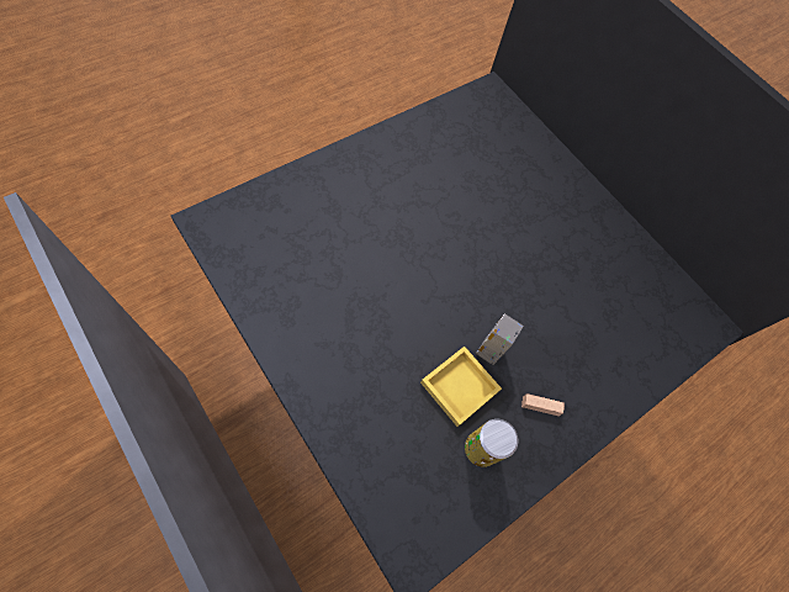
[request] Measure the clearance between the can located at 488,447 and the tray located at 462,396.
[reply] ~0.026 m.
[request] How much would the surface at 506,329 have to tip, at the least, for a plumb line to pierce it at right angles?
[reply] ~1°.
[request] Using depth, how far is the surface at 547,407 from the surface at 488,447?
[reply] ~0.201 m.
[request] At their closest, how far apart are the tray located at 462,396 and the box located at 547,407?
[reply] ~0.050 m.
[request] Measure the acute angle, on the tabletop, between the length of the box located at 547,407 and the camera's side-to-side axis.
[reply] ~12°.
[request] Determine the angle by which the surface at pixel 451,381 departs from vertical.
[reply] ~90°.
